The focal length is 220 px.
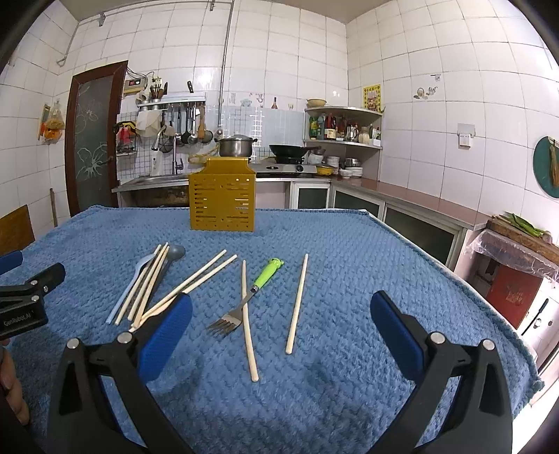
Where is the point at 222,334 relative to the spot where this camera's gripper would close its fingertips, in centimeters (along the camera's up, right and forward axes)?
(-7.7, -6.3, 7.8)

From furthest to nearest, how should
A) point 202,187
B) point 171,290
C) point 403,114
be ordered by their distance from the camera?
point 403,114, point 202,187, point 171,290

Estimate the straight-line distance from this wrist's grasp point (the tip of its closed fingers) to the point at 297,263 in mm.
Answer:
239

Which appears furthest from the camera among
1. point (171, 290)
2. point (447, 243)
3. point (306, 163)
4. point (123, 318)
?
point (306, 163)

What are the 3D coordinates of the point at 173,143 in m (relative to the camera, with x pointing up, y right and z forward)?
(0.678, -0.836, 1.456)

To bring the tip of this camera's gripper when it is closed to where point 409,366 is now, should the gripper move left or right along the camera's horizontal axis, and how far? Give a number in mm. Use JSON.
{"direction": "right", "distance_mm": 47}

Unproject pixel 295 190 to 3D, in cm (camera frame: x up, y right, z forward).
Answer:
(27.0, 11.0, 148.7)

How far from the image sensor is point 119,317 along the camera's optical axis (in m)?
0.191

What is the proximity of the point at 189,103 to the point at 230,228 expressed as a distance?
1.547 metres

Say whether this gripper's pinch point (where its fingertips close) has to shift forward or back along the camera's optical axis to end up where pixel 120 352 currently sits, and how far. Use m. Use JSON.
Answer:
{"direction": "back", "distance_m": 0.081}

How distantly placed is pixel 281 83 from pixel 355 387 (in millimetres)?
2190

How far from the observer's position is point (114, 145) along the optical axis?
1357mm

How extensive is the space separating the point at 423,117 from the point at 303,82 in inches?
46.92

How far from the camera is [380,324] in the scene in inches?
3.47

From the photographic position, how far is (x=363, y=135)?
5.446 feet

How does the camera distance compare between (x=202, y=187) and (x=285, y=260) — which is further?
(x=202, y=187)

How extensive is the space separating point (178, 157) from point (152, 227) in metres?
1.352

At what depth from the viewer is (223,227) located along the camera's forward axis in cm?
48.4

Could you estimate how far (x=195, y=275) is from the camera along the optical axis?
0.981ft

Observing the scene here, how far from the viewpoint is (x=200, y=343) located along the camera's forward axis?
0.191 m

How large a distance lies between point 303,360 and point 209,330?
0.106m

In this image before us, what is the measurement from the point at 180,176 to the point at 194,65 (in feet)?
3.466

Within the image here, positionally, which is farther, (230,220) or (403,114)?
(403,114)

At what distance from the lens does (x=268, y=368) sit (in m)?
0.170

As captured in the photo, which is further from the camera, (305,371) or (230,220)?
(230,220)

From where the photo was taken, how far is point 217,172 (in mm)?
512

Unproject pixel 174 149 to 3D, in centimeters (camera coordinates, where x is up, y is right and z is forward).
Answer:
(63.2, -83.3, 147.5)
